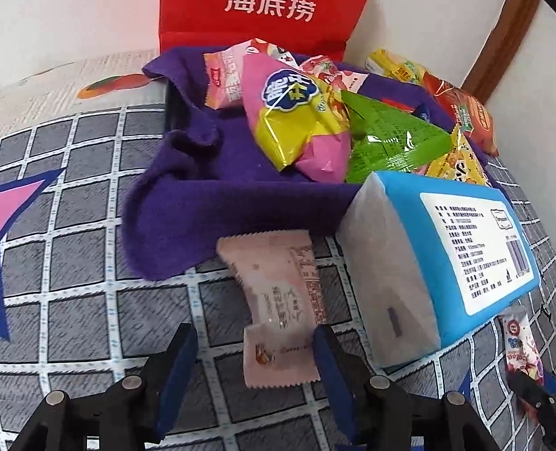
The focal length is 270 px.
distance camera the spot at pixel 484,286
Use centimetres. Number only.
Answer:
10.5
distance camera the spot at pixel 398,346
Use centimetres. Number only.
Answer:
11.0
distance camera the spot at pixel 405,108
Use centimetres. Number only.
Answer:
29.3
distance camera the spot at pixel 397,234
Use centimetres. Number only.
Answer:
11.4
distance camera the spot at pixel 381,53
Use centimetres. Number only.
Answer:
36.7
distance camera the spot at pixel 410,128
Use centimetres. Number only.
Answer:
13.9
